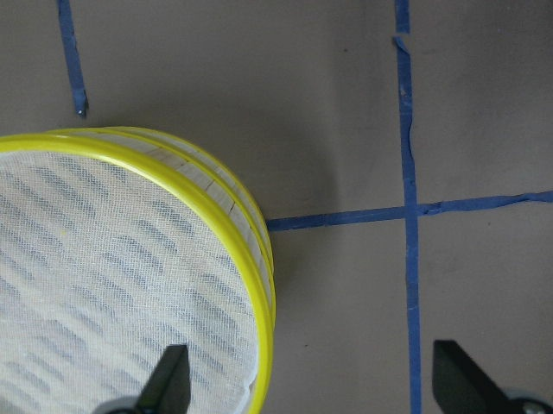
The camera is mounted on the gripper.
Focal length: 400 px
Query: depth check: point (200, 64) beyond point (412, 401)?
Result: No
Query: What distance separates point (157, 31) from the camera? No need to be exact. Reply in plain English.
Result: About 29 centimeters.
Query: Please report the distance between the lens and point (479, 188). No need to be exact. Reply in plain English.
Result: About 32 centimeters from the camera.
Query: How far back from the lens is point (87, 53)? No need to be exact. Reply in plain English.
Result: That's 29 centimeters.
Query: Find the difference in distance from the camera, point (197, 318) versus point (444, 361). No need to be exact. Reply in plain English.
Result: Just about 10 centimeters.
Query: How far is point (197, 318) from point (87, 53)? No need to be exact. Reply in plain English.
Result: Around 21 centimeters, point to point.
